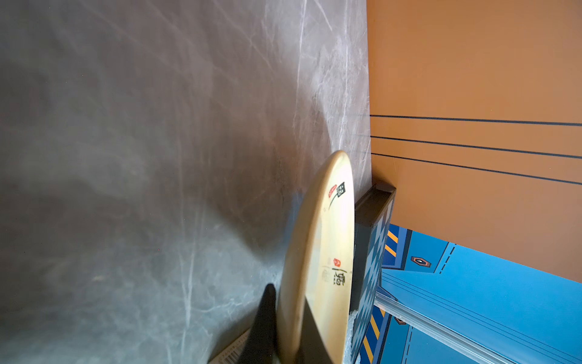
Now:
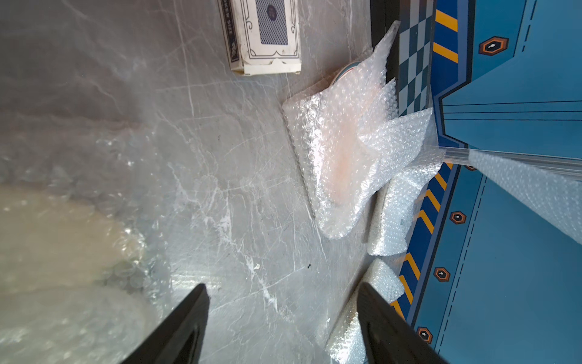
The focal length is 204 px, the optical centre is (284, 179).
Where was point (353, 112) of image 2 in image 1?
out of view
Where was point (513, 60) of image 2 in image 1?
[432, 274]
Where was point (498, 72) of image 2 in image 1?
[423, 275]
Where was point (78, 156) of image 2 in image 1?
out of view
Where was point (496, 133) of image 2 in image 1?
[418, 303]
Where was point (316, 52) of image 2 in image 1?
hidden
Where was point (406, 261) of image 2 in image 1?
out of view
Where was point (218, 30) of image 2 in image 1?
out of view
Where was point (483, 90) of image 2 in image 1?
[411, 277]
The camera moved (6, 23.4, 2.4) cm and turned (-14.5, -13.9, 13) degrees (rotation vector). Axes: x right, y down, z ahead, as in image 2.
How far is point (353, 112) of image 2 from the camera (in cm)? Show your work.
In image 1: out of view, so can't triangulate
Estimated depth ≈ 21.8 cm
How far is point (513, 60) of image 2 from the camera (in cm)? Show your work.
In image 1: (432, 274)
Lens distortion: small, but non-square pixels can throw off triangulation
Estimated depth ≈ 42.6 cm
